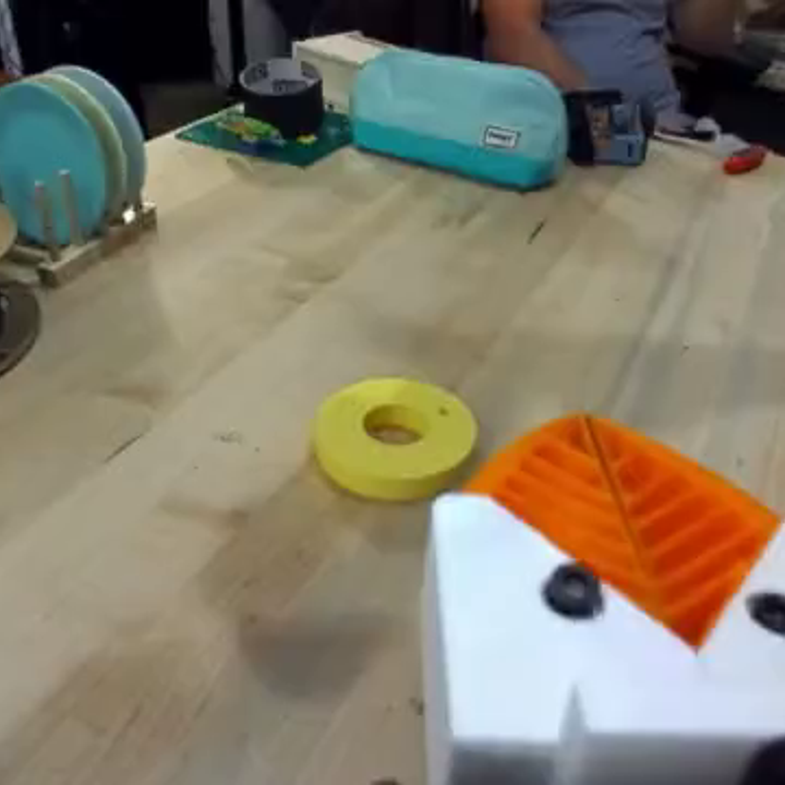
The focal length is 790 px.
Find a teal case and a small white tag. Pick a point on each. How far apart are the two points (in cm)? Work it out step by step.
Teal case: at (461, 116), depth ≈ 76.1 cm
Small white tag: at (500, 138), depth ≈ 74.8 cm
Gap in the image plane ≈ 4.4 cm
Depth gap = 76.1 - 74.8 = 1.3 cm
Straight-line distance = √(gap in the image plane² + depth gap²) = √(4.4² + 1.3²) = 4.6 cm
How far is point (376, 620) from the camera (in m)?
0.347
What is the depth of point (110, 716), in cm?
30.6
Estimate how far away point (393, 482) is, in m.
0.402
